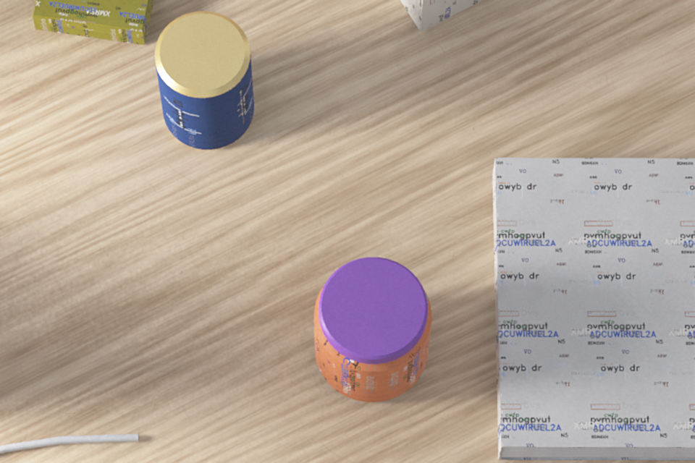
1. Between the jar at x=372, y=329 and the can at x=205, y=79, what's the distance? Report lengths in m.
0.24 meters
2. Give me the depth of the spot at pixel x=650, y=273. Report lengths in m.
2.01 meters
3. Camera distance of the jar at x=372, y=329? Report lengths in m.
1.92 meters
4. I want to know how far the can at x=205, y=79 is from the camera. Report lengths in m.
1.99 meters
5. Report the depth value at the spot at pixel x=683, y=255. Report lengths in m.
2.02 meters
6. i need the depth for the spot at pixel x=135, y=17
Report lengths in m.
2.10 meters
